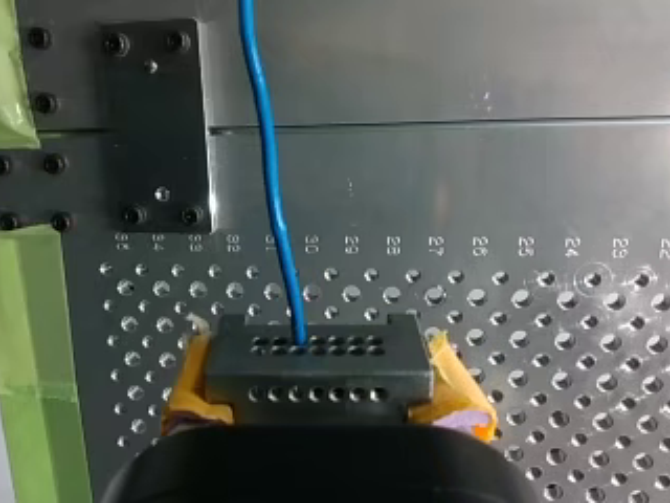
Q: Roughly how far is pixel <390, 265> from the black bolted bracket at <151, 116> in the actual scene?
Options: 197 mm | 287 mm | 417 mm | 135 mm
A: 135 mm
Q: please estimate depth for pixel <390, 265>
Options: 91 mm | 306 mm | 166 mm
A: 306 mm
Q: How far back from the lens is the black bolted bracket at <151, 116>?
Options: 302 mm | 141 mm | 66 mm
A: 302 mm
Q: Estimate, in the real 3D scene, the distance from pixel <367, 265> to pixel <145, 126>.
Options: 187 mm | 127 mm
A: 127 mm
